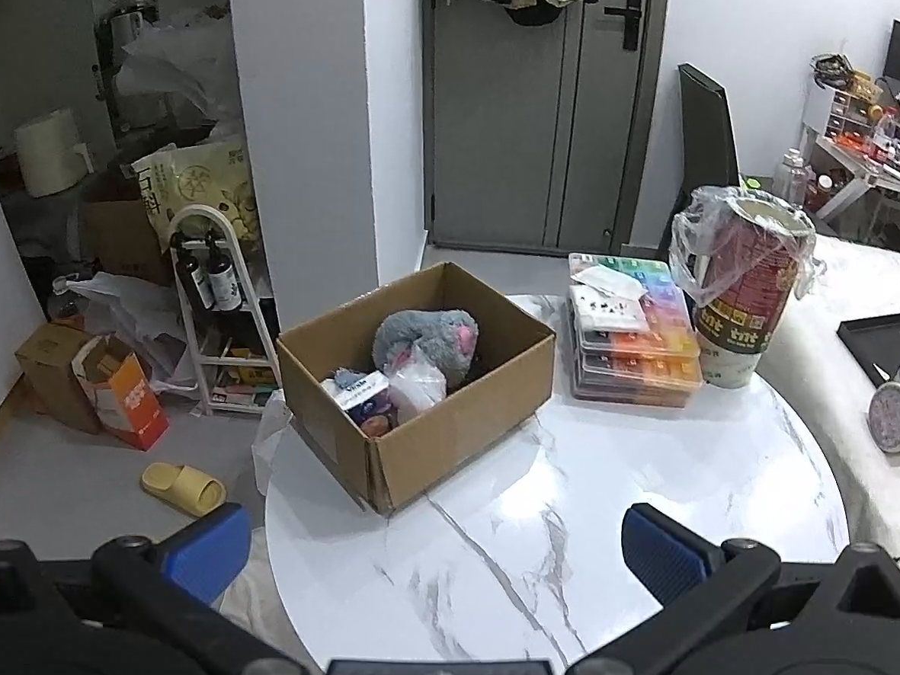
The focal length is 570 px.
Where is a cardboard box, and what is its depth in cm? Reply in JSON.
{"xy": [387, 471], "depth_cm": 42.5}
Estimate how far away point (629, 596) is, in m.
0.411
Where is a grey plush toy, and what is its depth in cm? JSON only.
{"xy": [446, 337], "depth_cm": 51.5}
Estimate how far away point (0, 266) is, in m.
1.320
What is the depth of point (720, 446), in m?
0.529
